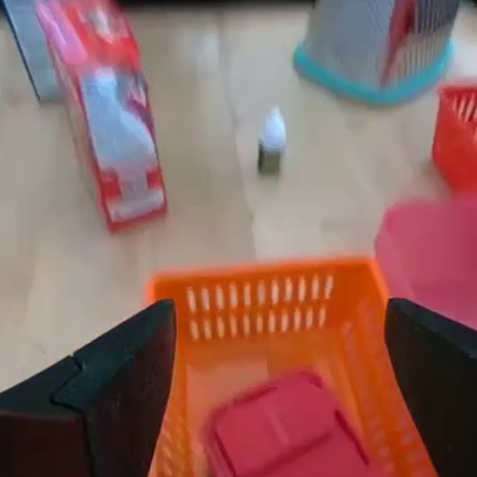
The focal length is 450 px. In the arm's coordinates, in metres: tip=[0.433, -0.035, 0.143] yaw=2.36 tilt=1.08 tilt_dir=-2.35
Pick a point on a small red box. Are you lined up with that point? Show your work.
Small red box: pixel (288, 434)
Spot straight below the gripper: (265, 403)
Offset right in the image ≈ 0.008 m
Offset up in the image ≈ -0.011 m
Image right, in the arm's axes = (cos(yaw), sin(yaw)) = (cos(2.36), sin(2.36)) = (-0.710, 0.704)
Image up, in the arm's axes = (-sin(yaw), cos(yaw)) = (-0.704, -0.710)
Move = offset right · image right + offset up · image up = 0.008 · (-0.710, 0.704) + (-0.011) · (-0.704, -0.710) = (0.002, 0.013) m
Target = tip + move = (0.433, -0.035) + (0.002, 0.013) = (0.435, -0.022) m
Distance to move = √(0.002² + 0.013²) = 0.013 m
Lined up (within 0.02 m)? 0.013 < 0.02, so yes
